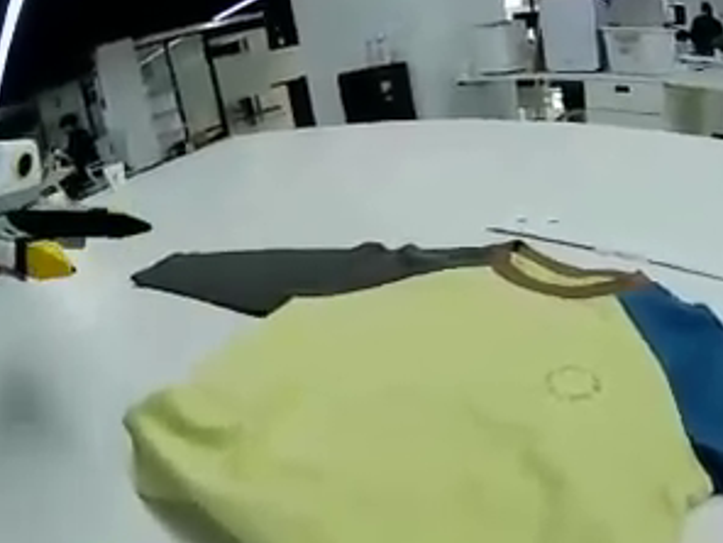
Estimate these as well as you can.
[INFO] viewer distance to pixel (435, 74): 109.8 in
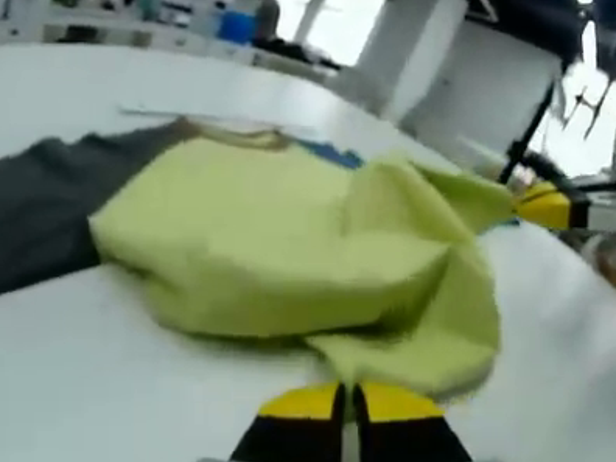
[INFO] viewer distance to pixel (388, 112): 154.9 in
